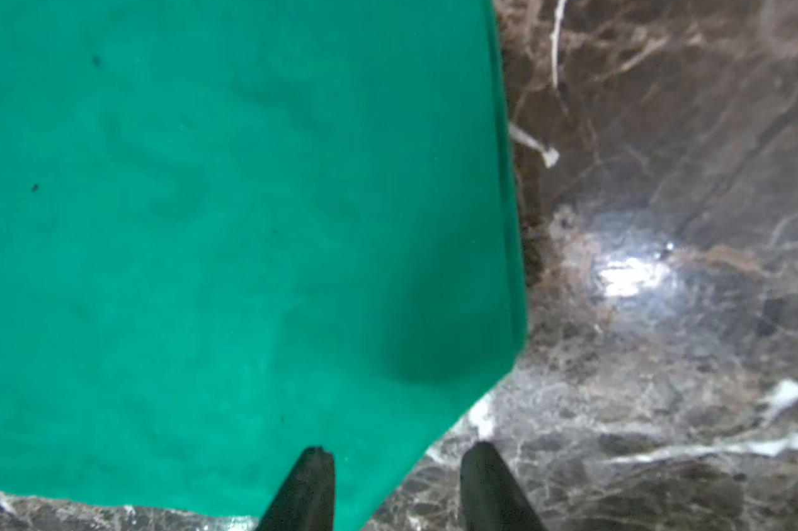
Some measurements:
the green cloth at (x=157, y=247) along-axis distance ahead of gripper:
2 inches
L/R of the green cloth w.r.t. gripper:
left
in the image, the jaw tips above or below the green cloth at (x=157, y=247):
below
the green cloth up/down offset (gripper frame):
up: 1 inch
